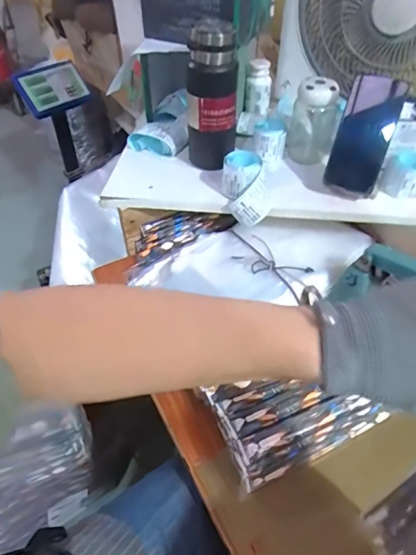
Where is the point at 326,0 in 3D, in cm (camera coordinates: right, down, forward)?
(20.6, -48.0, 69.7)

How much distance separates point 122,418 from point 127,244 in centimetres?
54.4

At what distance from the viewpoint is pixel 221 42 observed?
566 mm

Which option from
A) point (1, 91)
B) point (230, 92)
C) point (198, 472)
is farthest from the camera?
point (1, 91)

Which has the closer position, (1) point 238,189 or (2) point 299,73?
(1) point 238,189

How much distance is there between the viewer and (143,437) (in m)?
1.003

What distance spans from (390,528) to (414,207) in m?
0.449

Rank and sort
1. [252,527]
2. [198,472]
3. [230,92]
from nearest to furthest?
[252,527] < [198,472] < [230,92]

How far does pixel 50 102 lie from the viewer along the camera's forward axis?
1.375 metres

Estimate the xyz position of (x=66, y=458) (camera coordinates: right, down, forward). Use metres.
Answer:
(-0.231, 0.295, 0.652)

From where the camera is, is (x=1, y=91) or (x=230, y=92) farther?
(x=1, y=91)

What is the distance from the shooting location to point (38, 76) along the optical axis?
1.281 meters

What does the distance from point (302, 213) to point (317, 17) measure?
1.212 ft

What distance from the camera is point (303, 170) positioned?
0.734 metres

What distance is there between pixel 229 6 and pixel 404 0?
0.269 metres

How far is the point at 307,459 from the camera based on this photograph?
46.8 cm

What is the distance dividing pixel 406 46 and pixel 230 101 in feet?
1.022

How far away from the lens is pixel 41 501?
710 millimetres

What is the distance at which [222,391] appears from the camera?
49.8 cm

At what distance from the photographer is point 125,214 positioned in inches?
26.39

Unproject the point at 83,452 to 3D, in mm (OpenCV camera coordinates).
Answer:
(-208, 293, 669)

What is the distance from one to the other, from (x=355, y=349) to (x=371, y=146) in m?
0.482

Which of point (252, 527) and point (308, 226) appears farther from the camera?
point (308, 226)
